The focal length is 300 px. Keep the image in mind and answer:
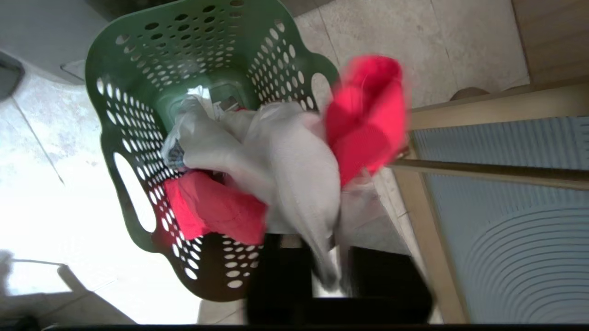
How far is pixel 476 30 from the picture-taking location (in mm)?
925

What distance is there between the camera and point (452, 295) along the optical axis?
808mm

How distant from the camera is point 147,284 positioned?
68.2cm

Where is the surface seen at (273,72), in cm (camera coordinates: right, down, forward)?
(-4.1, -17.7, 56.0)

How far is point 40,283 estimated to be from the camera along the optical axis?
617mm

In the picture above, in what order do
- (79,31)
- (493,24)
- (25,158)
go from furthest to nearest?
(493,24)
(25,158)
(79,31)

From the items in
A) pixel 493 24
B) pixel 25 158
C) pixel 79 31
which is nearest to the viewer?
pixel 79 31

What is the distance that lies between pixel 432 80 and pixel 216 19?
0.706 meters

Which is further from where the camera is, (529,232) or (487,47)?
(487,47)

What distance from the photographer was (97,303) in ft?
2.141

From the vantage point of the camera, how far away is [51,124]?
24.05 inches

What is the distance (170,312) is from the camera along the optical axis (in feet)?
2.302

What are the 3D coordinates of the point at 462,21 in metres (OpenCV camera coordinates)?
(0.515, -0.447, 0.906)

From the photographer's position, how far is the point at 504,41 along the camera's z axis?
95.9 centimetres

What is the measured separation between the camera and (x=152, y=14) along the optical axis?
0.370 metres

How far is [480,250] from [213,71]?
26.99 inches

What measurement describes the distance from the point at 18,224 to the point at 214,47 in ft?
1.769

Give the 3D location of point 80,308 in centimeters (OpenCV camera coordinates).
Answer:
(-46.8, 30.8, 64.3)

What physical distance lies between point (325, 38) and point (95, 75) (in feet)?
1.909

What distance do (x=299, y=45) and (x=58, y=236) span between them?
628 mm

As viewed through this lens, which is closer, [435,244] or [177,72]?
[177,72]

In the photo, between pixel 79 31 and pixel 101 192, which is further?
pixel 101 192

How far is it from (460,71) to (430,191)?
454 mm
